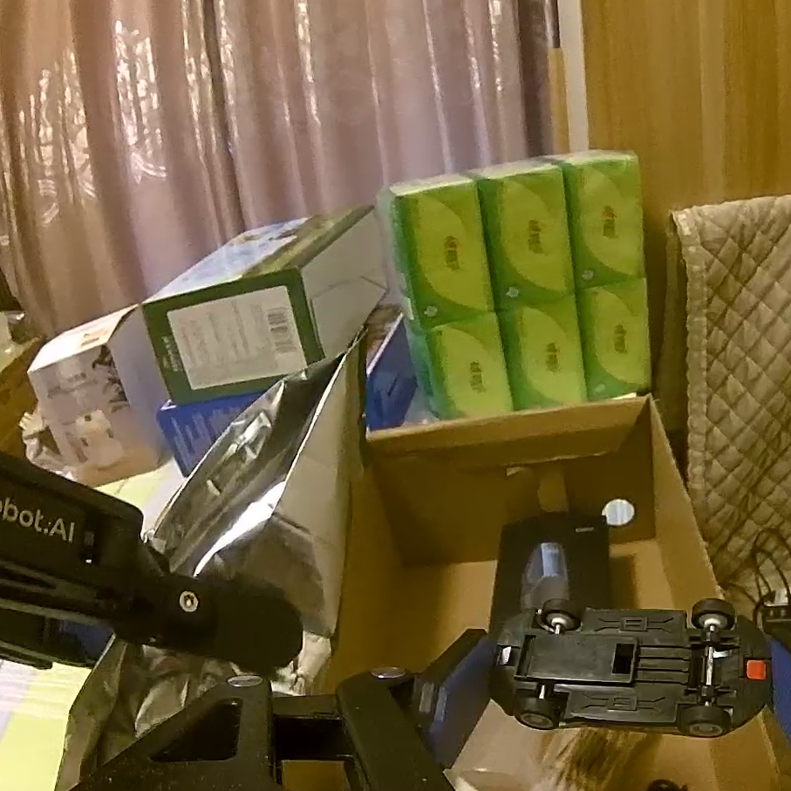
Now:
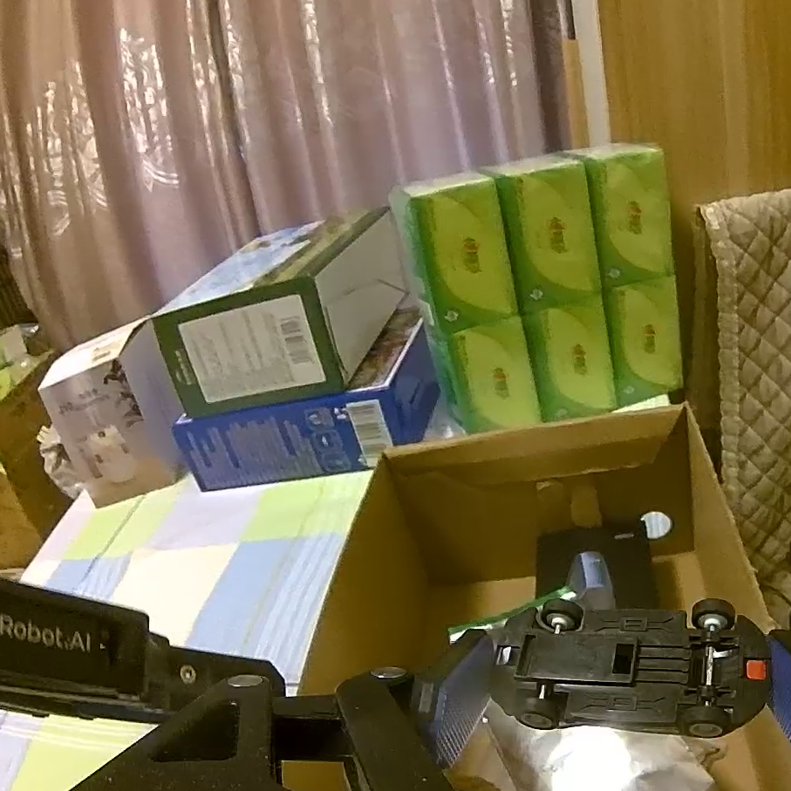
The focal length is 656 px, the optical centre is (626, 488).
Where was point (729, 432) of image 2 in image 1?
[696, 431]
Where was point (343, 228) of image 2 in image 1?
[329, 224]
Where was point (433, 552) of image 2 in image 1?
[407, 534]
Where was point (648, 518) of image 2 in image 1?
[611, 507]
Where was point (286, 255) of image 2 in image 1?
[273, 249]
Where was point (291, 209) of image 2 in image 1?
[277, 206]
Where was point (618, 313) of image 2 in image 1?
[591, 313]
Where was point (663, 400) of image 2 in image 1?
[631, 396]
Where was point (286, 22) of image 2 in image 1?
[280, 23]
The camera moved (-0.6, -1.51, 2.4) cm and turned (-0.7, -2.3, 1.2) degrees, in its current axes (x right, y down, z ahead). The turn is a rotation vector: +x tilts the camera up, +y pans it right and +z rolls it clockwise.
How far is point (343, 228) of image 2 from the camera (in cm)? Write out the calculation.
Match in image 1: (329, 224)
Lens distortion: too large to triangulate
Depth ≈ 65.7 cm
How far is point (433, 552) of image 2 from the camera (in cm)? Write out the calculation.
Match in image 1: (407, 534)
Lens distortion: too large to triangulate
Depth ≈ 47.4 cm
